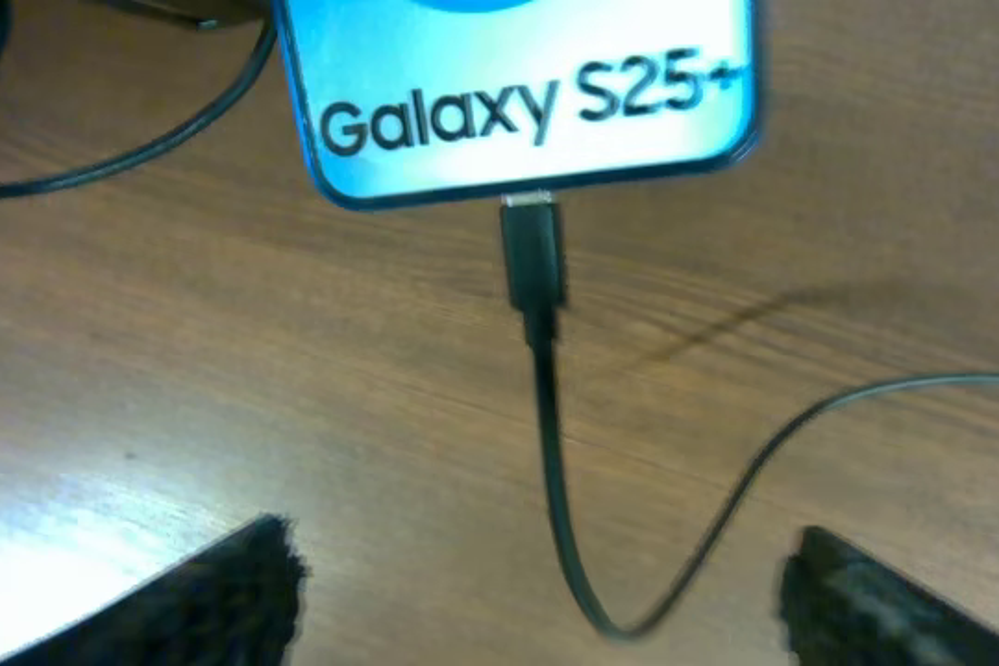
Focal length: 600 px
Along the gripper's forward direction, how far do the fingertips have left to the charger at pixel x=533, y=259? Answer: 0.03 meters
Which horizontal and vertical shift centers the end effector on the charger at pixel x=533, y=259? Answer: left by 0.00 meters, then up by 0.04 meters
